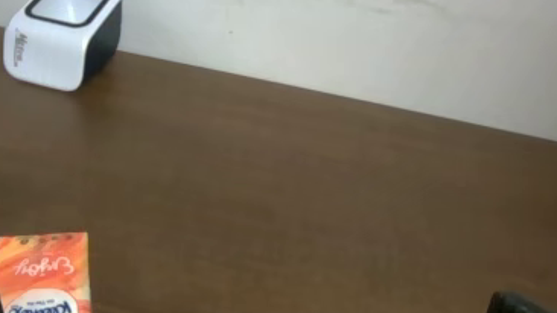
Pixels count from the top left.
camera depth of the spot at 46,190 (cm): 36.5
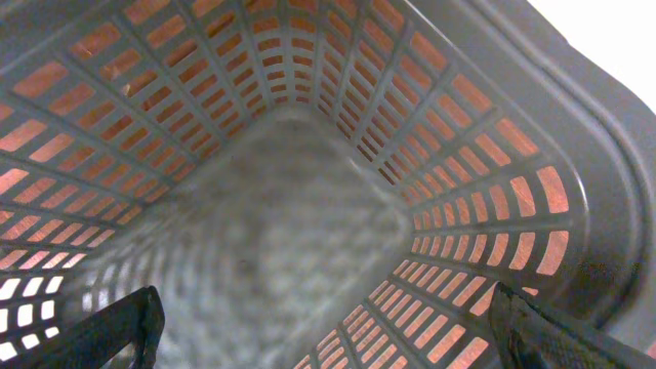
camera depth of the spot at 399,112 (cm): 26.0
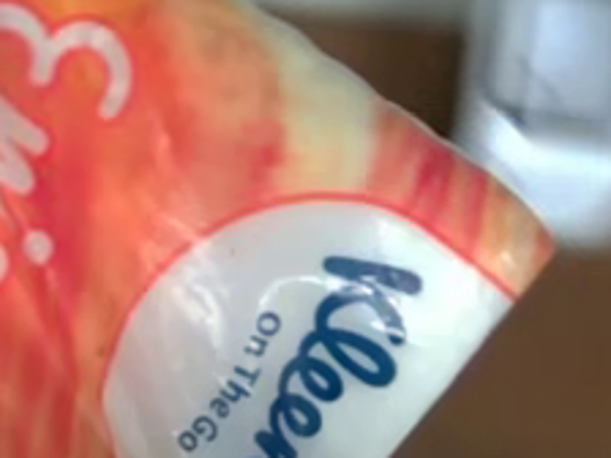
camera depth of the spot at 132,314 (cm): 8.0
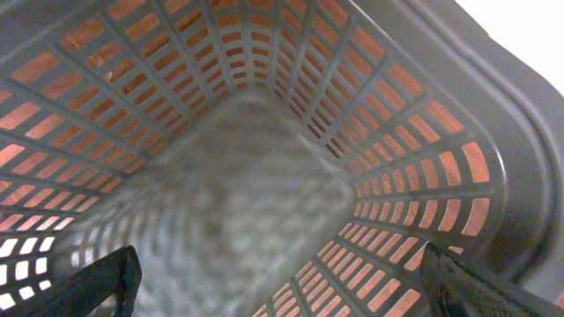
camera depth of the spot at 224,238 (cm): 36.5
